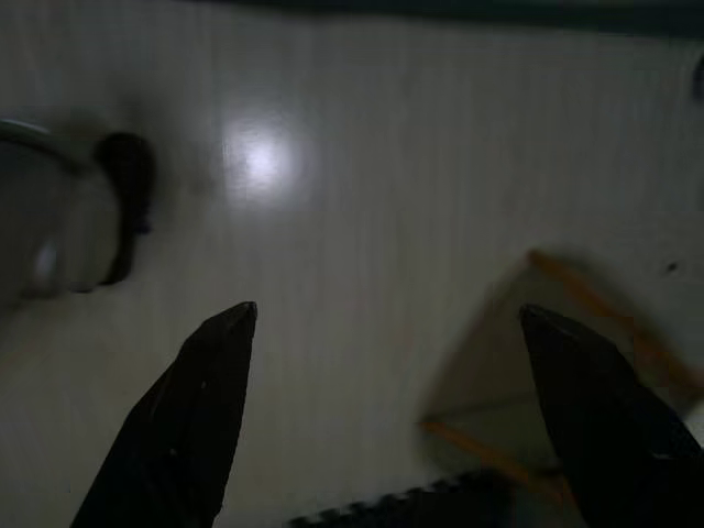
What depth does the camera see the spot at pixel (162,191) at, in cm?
58.7 centimetres
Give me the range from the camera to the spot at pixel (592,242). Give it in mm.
841 millimetres
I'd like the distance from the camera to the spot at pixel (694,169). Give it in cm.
87.1 centimetres
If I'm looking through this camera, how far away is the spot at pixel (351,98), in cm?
61.8 centimetres
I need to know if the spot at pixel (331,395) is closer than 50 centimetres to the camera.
nope
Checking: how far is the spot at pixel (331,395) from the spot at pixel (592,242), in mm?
562 millimetres
